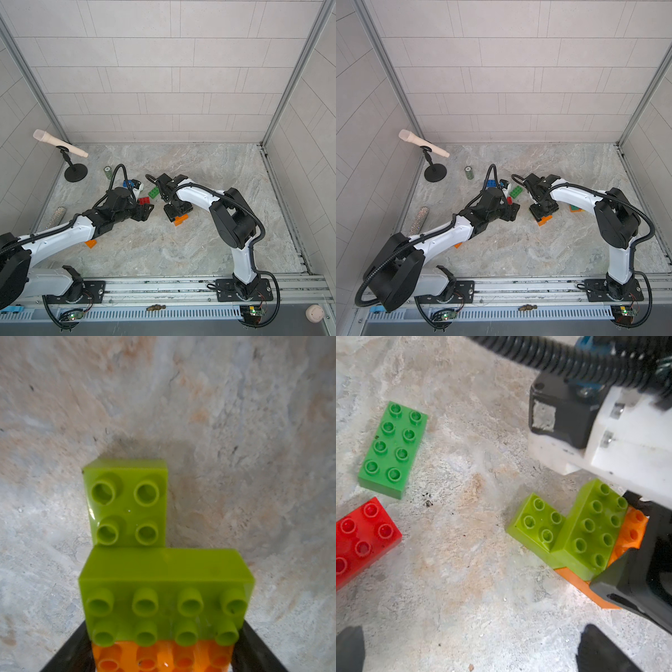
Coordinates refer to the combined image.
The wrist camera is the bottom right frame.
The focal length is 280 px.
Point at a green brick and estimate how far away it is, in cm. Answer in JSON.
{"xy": [392, 450], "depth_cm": 20.0}
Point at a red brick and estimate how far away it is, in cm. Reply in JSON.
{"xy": [341, 551], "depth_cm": 16.9}
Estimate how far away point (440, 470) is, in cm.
22.3
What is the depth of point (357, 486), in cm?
20.3
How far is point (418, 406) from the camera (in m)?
0.239
